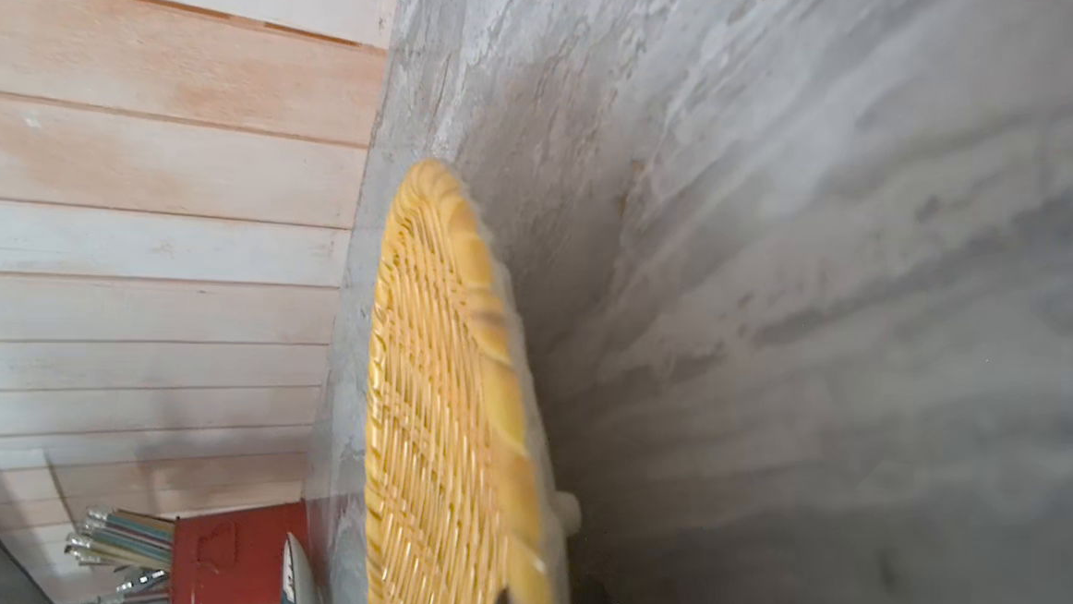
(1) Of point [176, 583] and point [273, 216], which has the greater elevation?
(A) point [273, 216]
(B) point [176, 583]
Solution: B
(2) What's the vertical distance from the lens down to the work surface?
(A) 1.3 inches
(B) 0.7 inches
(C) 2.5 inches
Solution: C
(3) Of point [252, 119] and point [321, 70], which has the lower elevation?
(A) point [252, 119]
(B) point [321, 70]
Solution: B
